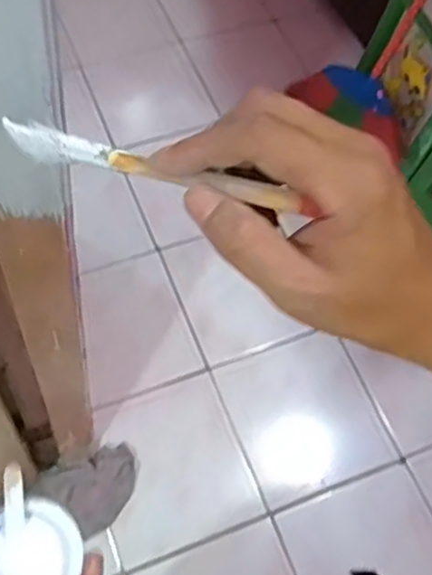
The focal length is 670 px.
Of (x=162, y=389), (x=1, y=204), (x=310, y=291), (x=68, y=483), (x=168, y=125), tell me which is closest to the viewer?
(x=310, y=291)

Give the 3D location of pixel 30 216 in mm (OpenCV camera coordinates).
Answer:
(-141, -54, 496)

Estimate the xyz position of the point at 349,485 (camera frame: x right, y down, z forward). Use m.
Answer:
(0.256, 0.382, 1.410)

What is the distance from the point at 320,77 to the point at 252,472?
0.924 meters

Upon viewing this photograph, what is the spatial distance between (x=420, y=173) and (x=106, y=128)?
2.471 ft

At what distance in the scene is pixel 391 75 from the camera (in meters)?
1.667

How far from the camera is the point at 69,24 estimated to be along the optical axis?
171.4 centimetres

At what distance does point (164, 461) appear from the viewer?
136.6cm

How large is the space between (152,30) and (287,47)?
39.7 cm

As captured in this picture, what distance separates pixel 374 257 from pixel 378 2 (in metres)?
1.716

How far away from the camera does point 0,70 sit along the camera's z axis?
13.67 inches

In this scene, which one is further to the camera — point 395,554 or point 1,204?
point 395,554

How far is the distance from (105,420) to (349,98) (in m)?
0.935

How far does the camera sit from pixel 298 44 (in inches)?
74.74

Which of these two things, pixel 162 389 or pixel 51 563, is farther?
pixel 162 389

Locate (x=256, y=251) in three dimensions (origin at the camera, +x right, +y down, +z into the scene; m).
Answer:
(0.016, -0.014, 0.266)

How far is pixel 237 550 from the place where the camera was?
133.0 cm

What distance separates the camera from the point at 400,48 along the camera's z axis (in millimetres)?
1577

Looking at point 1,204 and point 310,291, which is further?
point 1,204

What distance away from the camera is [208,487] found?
1364mm

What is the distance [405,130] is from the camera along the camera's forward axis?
1.675 m

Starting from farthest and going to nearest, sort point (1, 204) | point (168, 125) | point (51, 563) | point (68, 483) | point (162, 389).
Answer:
1. point (168, 125)
2. point (162, 389)
3. point (68, 483)
4. point (1, 204)
5. point (51, 563)

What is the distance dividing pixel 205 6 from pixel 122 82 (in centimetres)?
40.9
